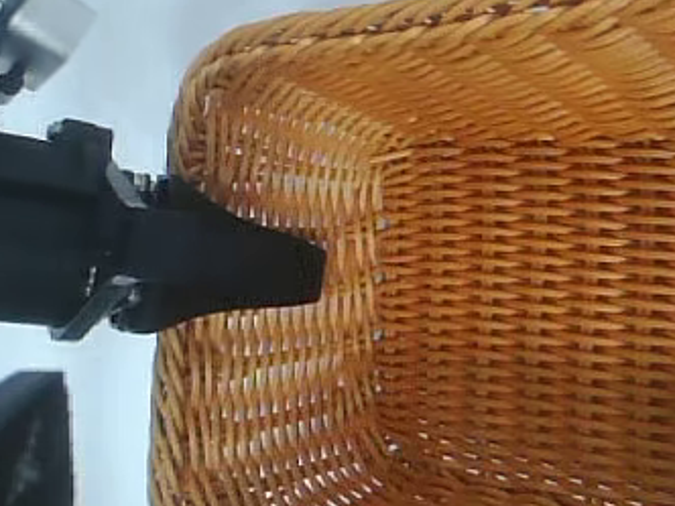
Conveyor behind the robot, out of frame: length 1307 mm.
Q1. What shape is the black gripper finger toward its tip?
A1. Tapered with a blunt end

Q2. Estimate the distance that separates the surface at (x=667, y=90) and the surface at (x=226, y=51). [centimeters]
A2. 14.1

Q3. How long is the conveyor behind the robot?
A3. 1307 mm

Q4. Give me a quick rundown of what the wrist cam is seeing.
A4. A woven orange-brown basket fills most of the view, and no items are visible in the part of it we can see. A black gripper finger reaches in from the left over the basket's side. The surface outside the basket is pale.

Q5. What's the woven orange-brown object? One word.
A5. Basket

